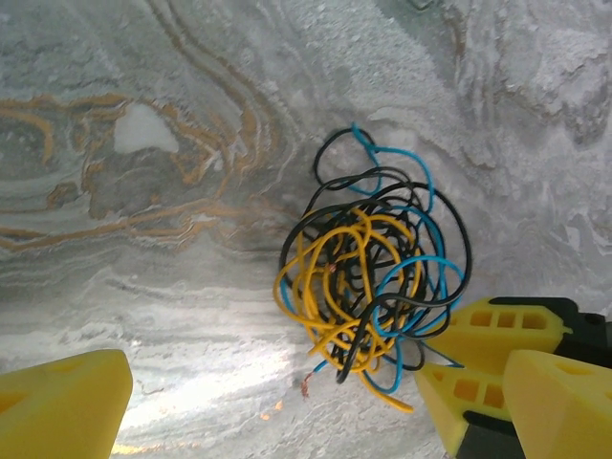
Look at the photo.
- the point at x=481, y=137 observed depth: 249 mm
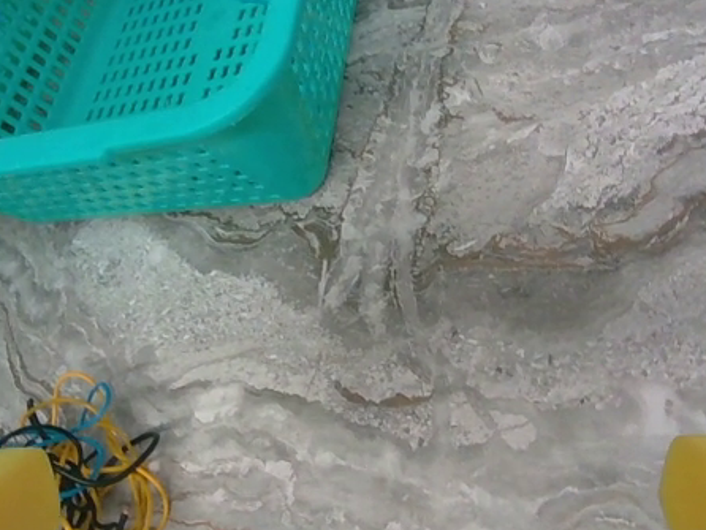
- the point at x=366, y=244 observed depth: 273 mm
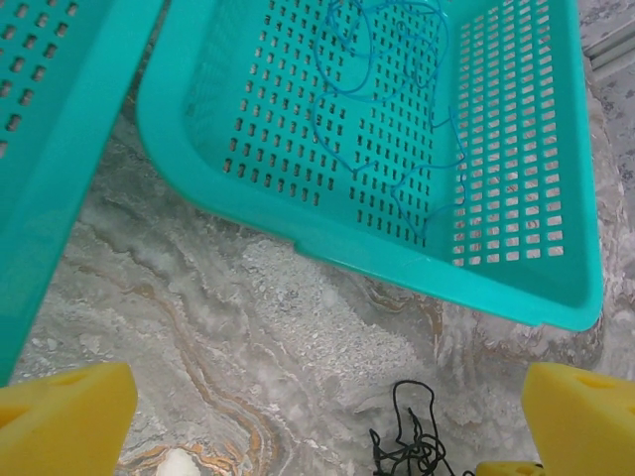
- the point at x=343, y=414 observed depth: 244 mm
